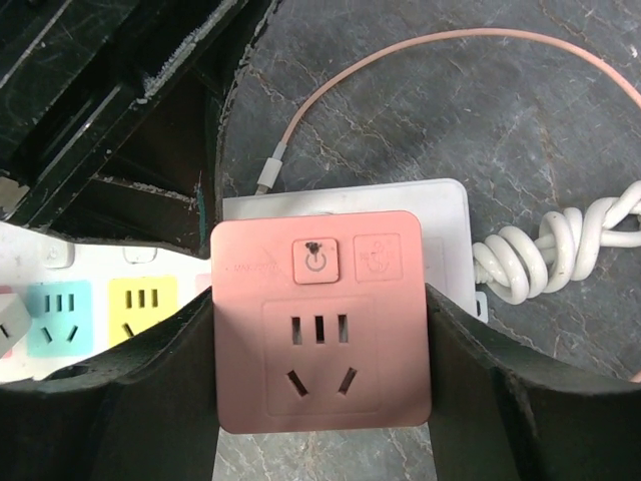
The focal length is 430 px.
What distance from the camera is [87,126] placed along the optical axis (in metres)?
0.105

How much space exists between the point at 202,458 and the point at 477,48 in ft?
0.679

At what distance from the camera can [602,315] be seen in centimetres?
19.0

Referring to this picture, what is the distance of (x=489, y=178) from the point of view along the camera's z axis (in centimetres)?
20.3

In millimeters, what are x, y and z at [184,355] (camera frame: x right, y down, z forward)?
(-30, 25, 96)

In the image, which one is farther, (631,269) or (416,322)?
(631,269)

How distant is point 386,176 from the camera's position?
0.211 m

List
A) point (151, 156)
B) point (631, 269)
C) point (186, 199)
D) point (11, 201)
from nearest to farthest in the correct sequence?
point (11, 201) → point (151, 156) → point (186, 199) → point (631, 269)

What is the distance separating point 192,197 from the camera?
156mm

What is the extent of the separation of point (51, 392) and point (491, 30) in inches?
8.87

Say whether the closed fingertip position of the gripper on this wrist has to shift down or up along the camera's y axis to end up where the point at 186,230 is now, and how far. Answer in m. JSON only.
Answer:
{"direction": "up", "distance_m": 0.021}

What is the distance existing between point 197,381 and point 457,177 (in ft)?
0.499

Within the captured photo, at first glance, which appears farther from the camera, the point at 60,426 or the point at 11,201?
the point at 11,201

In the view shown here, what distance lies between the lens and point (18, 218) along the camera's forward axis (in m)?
0.111

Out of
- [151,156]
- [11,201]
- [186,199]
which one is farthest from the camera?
[186,199]

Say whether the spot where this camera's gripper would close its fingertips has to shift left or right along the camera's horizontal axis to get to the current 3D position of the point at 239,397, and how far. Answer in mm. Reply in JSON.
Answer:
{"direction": "left", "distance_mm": 23}

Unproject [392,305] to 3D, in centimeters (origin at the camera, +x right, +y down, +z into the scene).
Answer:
(2.0, 1.8, 11.8)

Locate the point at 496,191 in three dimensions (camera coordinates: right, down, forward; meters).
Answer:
(0.083, -0.023, 0.202)

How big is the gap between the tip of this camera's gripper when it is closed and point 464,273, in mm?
60

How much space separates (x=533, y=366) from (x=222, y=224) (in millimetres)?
84

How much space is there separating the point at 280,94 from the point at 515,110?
11.5 cm

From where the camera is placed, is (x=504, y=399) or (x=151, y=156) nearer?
(x=504, y=399)

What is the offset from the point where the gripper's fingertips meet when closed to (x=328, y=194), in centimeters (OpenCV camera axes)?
(0.2, -3.7, 3.5)

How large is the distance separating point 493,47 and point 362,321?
163mm

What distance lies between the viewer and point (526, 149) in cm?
20.1

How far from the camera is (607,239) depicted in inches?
6.82

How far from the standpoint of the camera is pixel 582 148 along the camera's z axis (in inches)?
7.74
